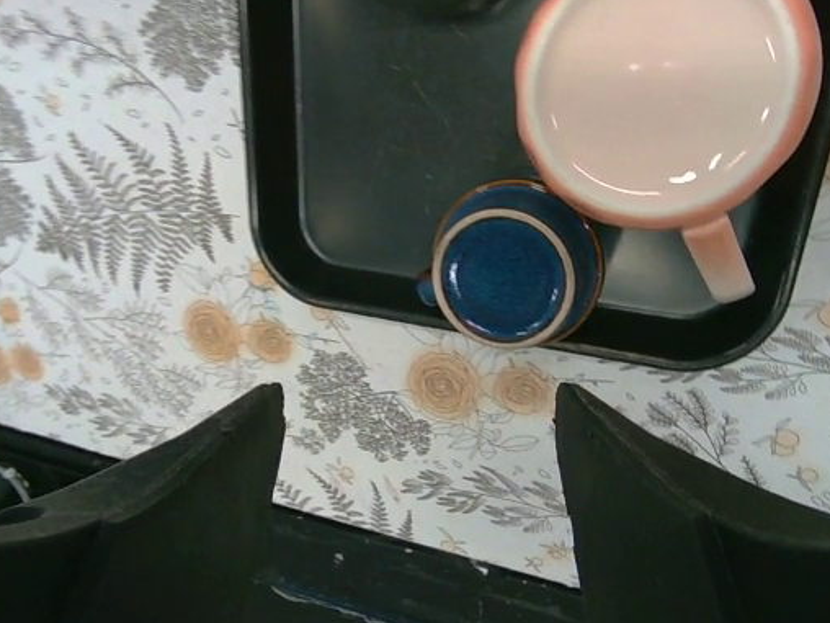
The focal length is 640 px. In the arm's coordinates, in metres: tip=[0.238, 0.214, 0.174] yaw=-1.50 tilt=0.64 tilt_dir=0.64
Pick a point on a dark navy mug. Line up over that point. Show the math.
Dark navy mug: at (515, 277)
Where the gripper would land: (510, 297)
Gap right in the image: about 0.002 m
Gap up in the image: about 0.008 m
Image right, in the arm's axes = (cos(yaw), sin(yaw)) = (cos(-1.50), sin(-1.50)) = (0.071, -0.997)
Image up, in the arm's axes = (-sin(yaw), cos(yaw)) = (0.997, 0.071)
Move = gap right * image right + gap up * image up = 0.002 * (0.071, -0.997) + 0.008 * (0.997, 0.071) = (0.008, -0.001) m
Goal = tip + move = (0.238, 0.214) + (0.008, -0.001) = (0.246, 0.213) m
Distance to move = sqrt(0.008^2 + (-0.001)^2) = 0.008 m
Lined up before the move (within 0.02 m)? 0.008 < 0.02, so yes
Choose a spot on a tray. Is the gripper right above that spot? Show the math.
Tray: at (381, 107)
Where the gripper would land: (510, 297)
Gap right in the image: about -0.084 m
Gap up in the image: about 0.060 m
Image right, in the arm's axes = (cos(yaw), sin(yaw)) = (cos(-1.50), sin(-1.50)) = (0.071, -0.997)
Image up, in the arm's axes = (-sin(yaw), cos(yaw)) = (0.997, 0.071)
Move = gap right * image right + gap up * image up = -0.084 * (0.071, -0.997) + 0.060 * (0.997, 0.071) = (0.054, 0.088) m
Goal = tip + move = (0.238, 0.214) + (0.054, 0.088) = (0.292, 0.302) m
Distance to move = sqrt(0.054^2 + 0.088^2) = 0.103 m
Lined up (within 0.02 m)? 0.103 >= 0.02, so no
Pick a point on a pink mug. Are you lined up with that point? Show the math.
Pink mug: at (669, 72)
Where the gripper would land: (510, 297)
Gap right in the image: about 0.043 m
Gap up in the image: about 0.072 m
Image right, in the arm's axes = (cos(yaw), sin(yaw)) = (cos(-1.50), sin(-1.50)) = (0.071, -0.997)
Image up, in the arm's axes = (-sin(yaw), cos(yaw)) = (0.997, 0.071)
Move = gap right * image right + gap up * image up = 0.043 * (0.071, -0.997) + 0.072 * (0.997, 0.071) = (0.075, -0.038) m
Goal = tip + move = (0.238, 0.214) + (0.075, -0.038) = (0.313, 0.176) m
Distance to move = sqrt(0.075^2 + (-0.038)^2) = 0.084 m
Lined up (within 0.02 m)? 0.084 >= 0.02, so no
